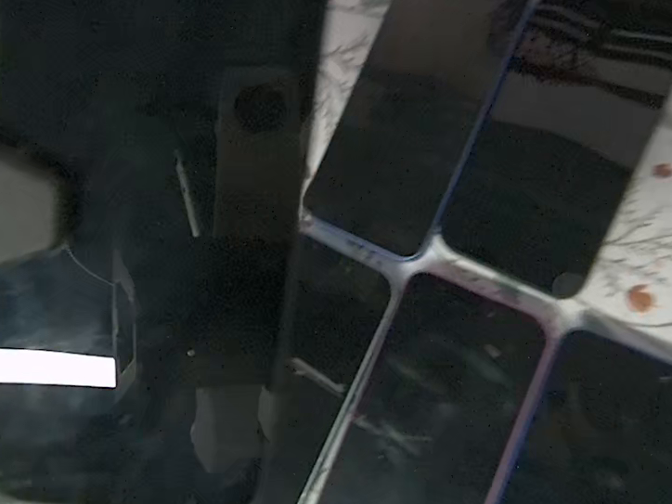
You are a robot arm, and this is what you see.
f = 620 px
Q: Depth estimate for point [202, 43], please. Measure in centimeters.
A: 13.5 cm
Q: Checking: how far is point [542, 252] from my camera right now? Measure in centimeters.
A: 28.9 cm
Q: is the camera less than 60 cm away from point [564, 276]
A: yes
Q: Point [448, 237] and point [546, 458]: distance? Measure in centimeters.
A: 10.2 cm
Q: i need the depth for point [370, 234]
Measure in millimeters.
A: 315 mm
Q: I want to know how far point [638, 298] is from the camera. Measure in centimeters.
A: 28.0 cm
